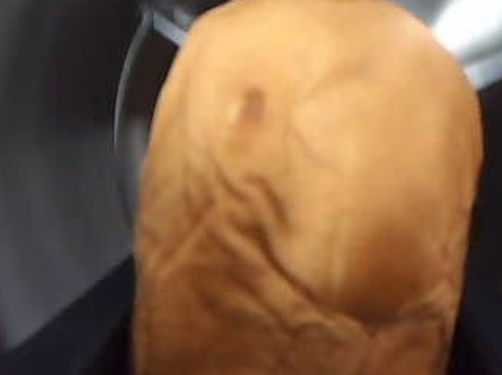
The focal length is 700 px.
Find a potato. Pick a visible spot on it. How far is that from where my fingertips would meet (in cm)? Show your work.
Where the fingertips would meet: pixel (287, 259), depth: about 12.3 cm
Potato: pixel (311, 166), depth: about 8.3 cm
Ahead = object depth - fingertip depth = 8.3 - 12.3 = -4.0 cm
Right of the fingertips: about 0.3 cm
Down from the fingertips: about -2.1 cm
Straight-line distance = sqrt(ahead^2 + right^2 + down^2) = sqrt((-4.0)^2 + 0.3^2 + (-2.1)^2) = 4.5 cm
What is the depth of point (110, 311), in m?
0.093
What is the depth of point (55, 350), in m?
0.084
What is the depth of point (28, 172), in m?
0.154
